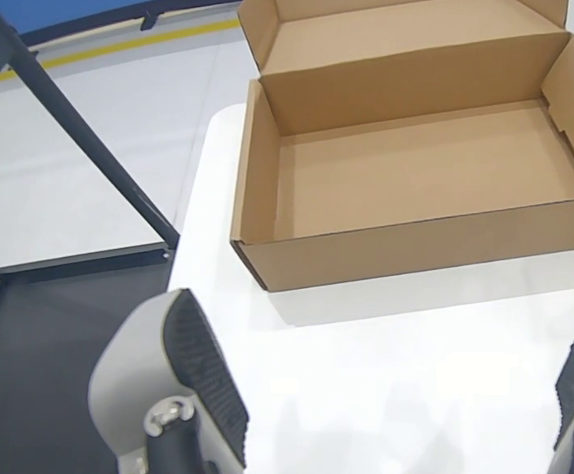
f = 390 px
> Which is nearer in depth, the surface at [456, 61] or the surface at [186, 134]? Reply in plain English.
Checking the surface at [456, 61] against the surface at [186, 134], the one with less depth is the surface at [456, 61].
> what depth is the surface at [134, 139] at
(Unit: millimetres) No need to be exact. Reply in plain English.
The picture puts the surface at [134, 139] at a depth of 1484 millimeters.
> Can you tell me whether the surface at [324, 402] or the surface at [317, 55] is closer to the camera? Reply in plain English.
Of the surface at [324, 402] and the surface at [317, 55], the one in front from the camera's view is the surface at [324, 402].
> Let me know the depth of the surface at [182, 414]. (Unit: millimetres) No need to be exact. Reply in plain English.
The z-distance from the camera to the surface at [182, 414] is 87 millimeters.
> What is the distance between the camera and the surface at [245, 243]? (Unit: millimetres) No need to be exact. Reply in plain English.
The distance between the lens and the surface at [245, 243] is 282 millimeters.
